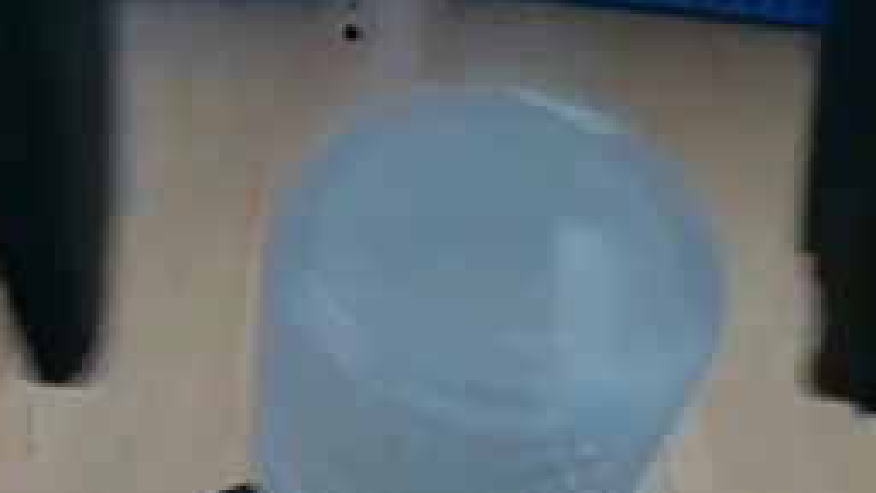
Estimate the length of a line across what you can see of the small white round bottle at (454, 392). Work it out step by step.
True span ≈ 3.1 cm
Edges: (257, 285), (636, 491)
Apparent span = sqrt((636 - 257)^2 + (491 - 285)^2) = 431 px
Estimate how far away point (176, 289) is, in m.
0.239
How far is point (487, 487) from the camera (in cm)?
7.4
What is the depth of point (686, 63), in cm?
29.0
